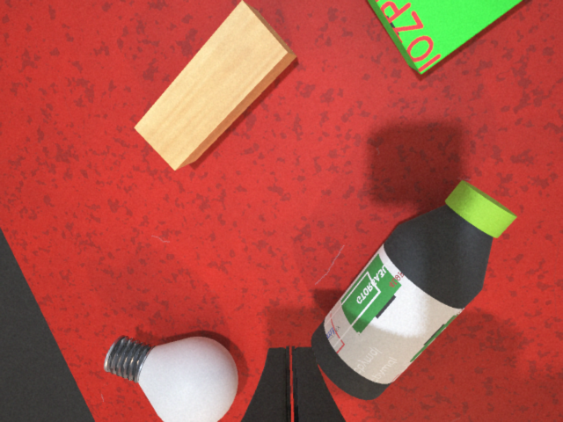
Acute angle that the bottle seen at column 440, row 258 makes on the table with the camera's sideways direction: 60°
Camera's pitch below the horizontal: 69°
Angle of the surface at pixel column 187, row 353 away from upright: 12°
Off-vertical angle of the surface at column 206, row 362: 16°
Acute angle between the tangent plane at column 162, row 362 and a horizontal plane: 64°
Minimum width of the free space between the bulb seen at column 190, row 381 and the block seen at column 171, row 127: 0.116 m
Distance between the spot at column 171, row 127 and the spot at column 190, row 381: 0.150 m
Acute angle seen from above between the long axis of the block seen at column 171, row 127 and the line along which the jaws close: 42°
